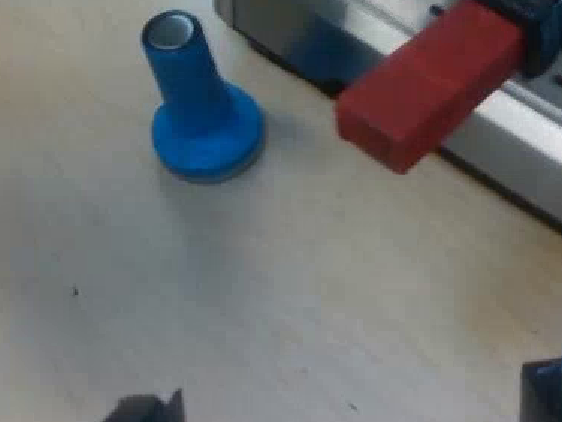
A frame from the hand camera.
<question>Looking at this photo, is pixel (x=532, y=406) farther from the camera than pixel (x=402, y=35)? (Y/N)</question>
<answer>N</answer>
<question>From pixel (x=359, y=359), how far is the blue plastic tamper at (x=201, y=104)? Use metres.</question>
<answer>0.127</answer>
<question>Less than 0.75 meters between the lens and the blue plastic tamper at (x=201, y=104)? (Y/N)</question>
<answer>Y</answer>
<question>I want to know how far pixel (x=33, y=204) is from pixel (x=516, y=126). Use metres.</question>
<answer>0.218</answer>
